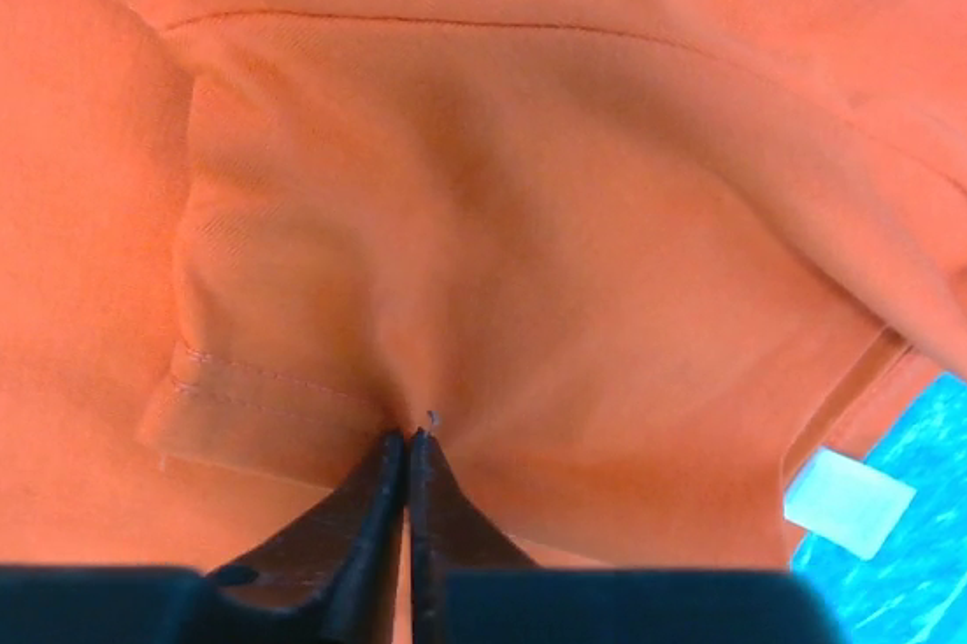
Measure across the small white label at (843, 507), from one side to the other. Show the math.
Actual size ≈ 2.5 cm
Opposite edges: (827, 538), (865, 465)
Size in pixels = √((865 - 827)² + (538 - 465)²) = 82 px
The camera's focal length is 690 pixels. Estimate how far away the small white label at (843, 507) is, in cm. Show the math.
Depth = focal length × actual size / size in pixels = 690 × 2.5 / 82 = 21.0 cm
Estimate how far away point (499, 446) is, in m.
0.160
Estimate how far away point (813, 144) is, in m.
0.146
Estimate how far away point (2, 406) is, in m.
0.118
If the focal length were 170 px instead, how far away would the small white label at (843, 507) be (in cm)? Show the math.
Depth = focal length × actual size / size in pixels = 170 × 2.5 / 82 = 5.2 cm
